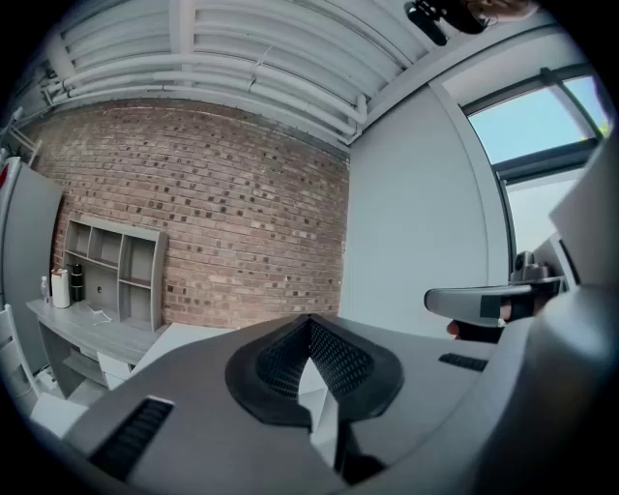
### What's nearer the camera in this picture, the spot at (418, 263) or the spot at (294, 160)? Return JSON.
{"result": "spot at (418, 263)"}

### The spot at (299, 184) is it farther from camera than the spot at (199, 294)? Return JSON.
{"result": true}

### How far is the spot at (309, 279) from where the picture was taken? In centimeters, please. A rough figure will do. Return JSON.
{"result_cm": 115}

